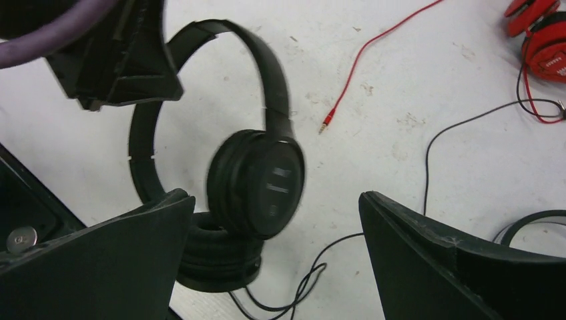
distance from camera to the surface at [565, 189], in cm? Answer in JSON. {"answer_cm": 35.7}
How far does the surface at [426, 299] lie from the point of view of this shot, in cm? Answer in JSON. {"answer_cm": 8.3}
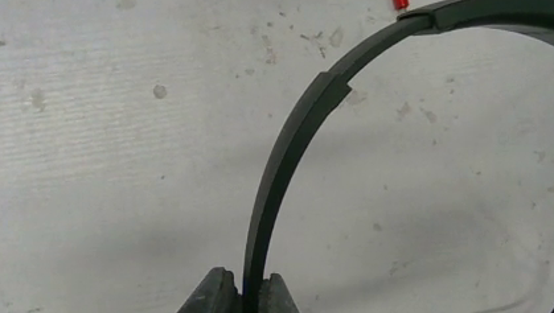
distance from camera to the surface at [520, 138], in cm? Answer in JSON. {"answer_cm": 34.9}
How far does the surface at [302, 34] lie from the point of view of this shot, in cm? Answer in JSON. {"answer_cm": 31.5}
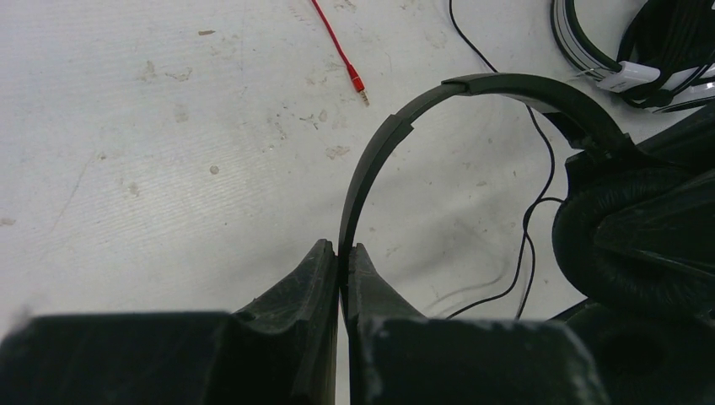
distance from camera to the surface at [641, 132], in cm? Answer in JSON. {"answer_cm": 42.5}
How far does the surface at [168, 294] lie from the point of view of this shot, in cm? Answer in JSON. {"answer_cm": 27.1}
